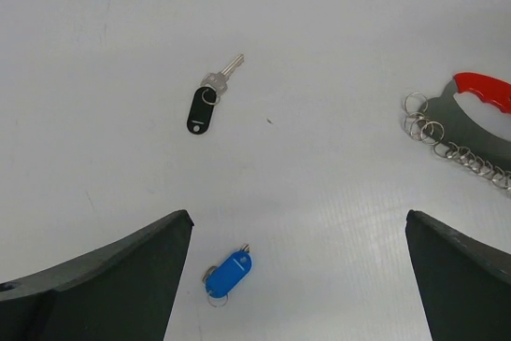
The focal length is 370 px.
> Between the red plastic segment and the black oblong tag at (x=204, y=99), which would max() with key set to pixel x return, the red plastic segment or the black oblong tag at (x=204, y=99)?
The red plastic segment.
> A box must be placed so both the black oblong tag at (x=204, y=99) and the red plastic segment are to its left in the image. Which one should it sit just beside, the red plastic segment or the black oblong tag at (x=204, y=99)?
The red plastic segment.
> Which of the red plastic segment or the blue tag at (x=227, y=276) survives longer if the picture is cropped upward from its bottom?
The red plastic segment.
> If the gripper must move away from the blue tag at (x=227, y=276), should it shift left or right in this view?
Right.
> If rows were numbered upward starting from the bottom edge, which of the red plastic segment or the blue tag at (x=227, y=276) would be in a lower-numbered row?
The blue tag.
